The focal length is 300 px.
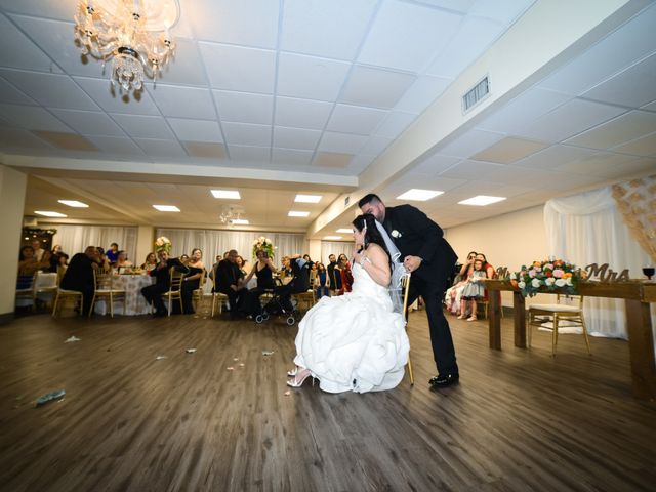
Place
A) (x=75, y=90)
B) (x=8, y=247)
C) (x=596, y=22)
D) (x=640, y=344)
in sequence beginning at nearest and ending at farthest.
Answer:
(x=596, y=22)
(x=640, y=344)
(x=75, y=90)
(x=8, y=247)

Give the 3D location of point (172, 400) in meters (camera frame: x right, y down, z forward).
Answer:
(-1.09, 1.09, 2.10)

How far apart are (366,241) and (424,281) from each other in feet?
2.01

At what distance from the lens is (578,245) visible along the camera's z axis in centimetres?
606

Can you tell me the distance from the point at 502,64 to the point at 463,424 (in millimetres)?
2909

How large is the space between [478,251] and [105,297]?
10.1m

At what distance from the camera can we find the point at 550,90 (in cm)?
274

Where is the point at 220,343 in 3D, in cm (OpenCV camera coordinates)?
(-138, 126, 384)

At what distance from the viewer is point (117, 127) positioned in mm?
4336

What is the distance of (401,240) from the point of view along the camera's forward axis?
2625 mm

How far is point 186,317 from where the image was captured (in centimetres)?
613

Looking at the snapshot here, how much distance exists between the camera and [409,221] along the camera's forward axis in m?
2.55

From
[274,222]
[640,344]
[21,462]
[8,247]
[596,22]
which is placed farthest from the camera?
[274,222]

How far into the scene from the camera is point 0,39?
2.70 m

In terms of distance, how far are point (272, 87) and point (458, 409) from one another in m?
3.51

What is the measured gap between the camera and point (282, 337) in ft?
14.2

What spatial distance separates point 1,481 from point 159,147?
4785mm

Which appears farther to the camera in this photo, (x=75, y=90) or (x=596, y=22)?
(x=75, y=90)

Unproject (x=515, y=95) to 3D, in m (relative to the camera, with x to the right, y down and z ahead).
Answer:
(1.72, -1.38, 2.74)

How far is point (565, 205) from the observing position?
244 inches

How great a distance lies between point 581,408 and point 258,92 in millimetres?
4115

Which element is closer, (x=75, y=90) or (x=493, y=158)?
(x=75, y=90)

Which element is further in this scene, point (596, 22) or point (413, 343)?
point (413, 343)
